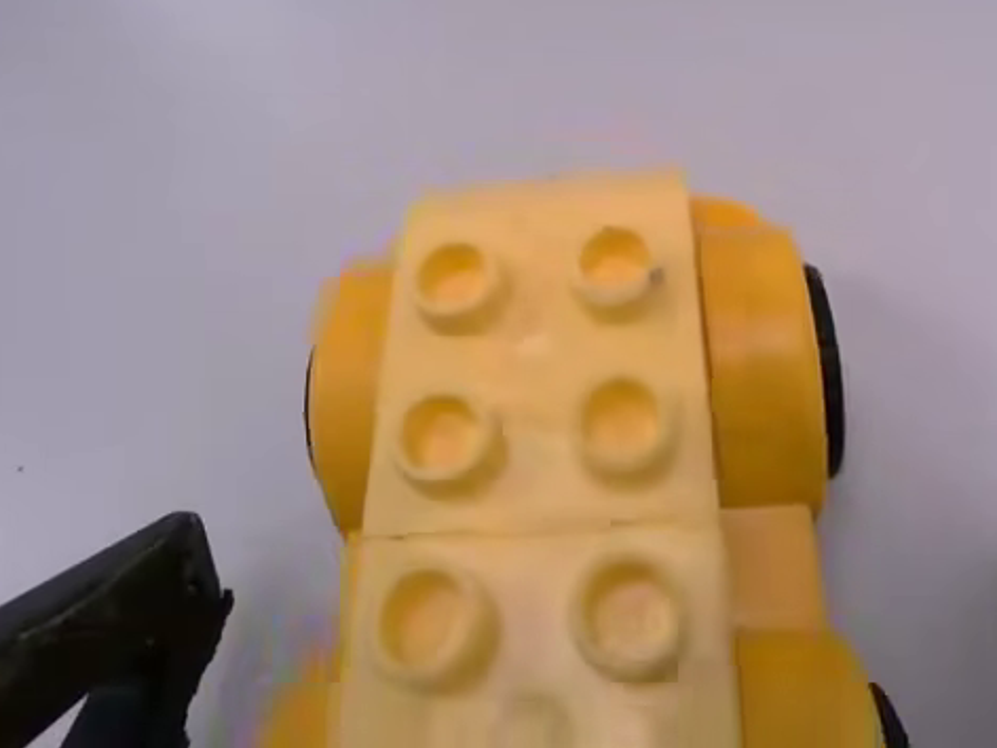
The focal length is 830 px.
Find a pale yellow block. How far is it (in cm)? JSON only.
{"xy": [584, 639], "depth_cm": 6.2}
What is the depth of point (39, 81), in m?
0.170
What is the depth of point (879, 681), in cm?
9.3
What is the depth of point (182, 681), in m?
0.089
